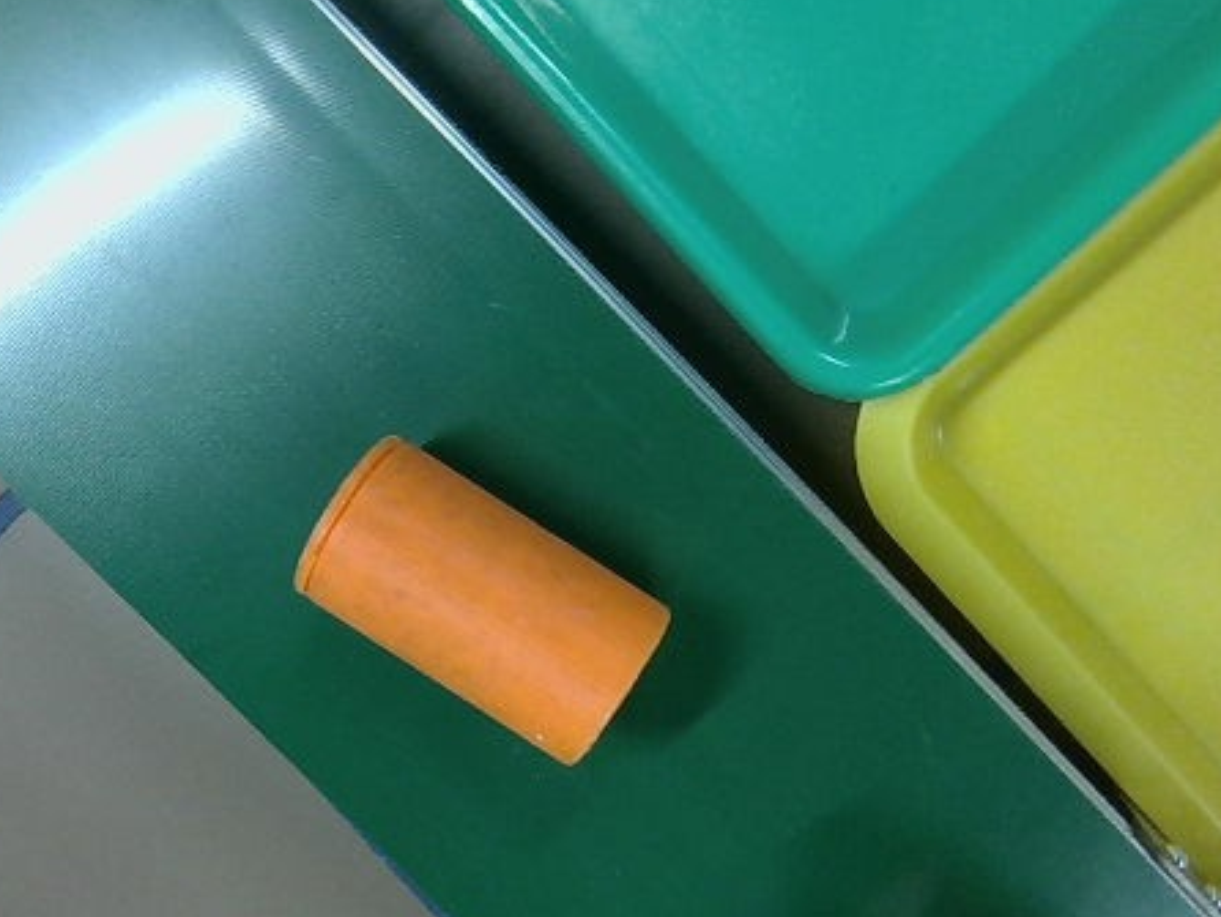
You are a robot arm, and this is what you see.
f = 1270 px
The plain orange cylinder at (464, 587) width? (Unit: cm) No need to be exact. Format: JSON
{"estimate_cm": 4}

